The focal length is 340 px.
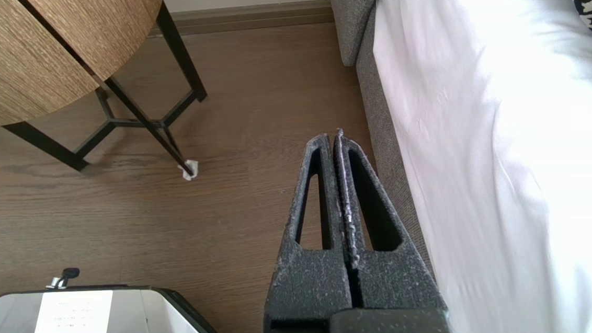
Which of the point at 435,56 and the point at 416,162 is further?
the point at 416,162

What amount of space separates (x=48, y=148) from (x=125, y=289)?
18.79 inches

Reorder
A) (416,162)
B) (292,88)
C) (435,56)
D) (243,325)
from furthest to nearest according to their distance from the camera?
(292,88) → (243,325) → (416,162) → (435,56)

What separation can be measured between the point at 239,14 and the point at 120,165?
0.569 m

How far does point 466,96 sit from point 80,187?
0.941 meters

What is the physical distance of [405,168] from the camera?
52.3cm

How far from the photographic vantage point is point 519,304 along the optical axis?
308mm

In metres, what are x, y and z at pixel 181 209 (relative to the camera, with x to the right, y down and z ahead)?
(-0.296, 0.111, 0.875)

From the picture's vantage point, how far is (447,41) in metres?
0.369

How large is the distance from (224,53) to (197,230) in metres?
0.541

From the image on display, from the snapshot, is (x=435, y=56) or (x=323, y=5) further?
(x=323, y=5)

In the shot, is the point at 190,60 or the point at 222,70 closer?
the point at 190,60

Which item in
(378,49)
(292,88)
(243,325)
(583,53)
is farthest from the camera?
(292,88)

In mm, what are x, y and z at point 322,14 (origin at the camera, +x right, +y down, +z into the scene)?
(82, -475, 1034)

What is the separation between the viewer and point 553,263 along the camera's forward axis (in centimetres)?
26.3

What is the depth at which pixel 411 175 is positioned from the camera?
0.502m

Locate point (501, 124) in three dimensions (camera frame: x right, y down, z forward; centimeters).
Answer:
(18.9, -3.9, 30.2)

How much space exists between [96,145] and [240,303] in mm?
587

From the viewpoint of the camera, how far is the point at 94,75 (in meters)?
0.435

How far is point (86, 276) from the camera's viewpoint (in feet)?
2.713

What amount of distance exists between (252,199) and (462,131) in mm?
605

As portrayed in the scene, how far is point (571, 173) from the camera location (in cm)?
25.9

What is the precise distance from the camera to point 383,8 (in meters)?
0.587
